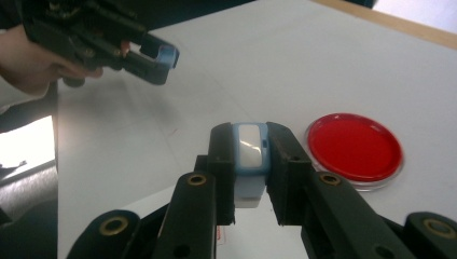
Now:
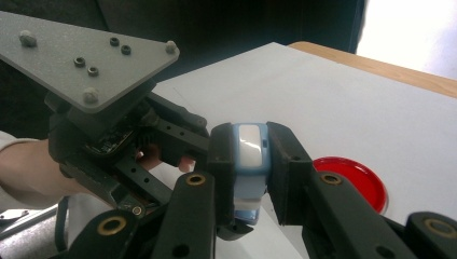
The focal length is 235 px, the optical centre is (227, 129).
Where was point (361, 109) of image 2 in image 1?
[379, 67]
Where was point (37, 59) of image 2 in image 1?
out of view
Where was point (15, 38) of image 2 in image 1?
out of view
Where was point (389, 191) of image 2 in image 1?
[404, 153]
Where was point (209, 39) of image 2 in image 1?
out of view
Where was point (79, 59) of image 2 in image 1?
out of view
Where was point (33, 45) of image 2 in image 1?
out of view
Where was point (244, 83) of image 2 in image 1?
[250, 34]
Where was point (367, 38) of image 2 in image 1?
out of view
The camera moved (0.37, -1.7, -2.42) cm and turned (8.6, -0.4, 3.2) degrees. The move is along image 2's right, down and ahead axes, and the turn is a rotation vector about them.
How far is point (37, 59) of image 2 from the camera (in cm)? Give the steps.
Same point in image 1: out of view, so can't triangulate
Depth: about 9.4 cm
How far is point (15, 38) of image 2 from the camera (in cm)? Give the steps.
Same point in image 1: out of view, so can't triangulate
Depth: about 9.5 cm
